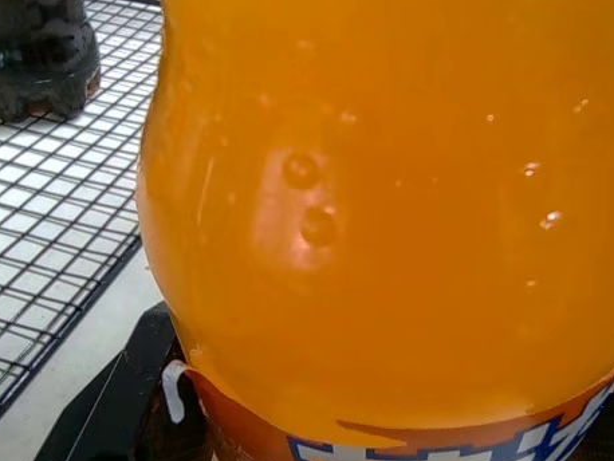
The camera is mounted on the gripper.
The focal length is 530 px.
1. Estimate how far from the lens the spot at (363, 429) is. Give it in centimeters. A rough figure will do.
5
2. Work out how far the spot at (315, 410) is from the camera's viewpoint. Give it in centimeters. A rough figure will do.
5
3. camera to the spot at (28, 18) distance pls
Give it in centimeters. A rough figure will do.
22
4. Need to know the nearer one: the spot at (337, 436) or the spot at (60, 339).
spot at (337, 436)
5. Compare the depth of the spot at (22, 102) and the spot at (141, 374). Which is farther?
spot at (22, 102)
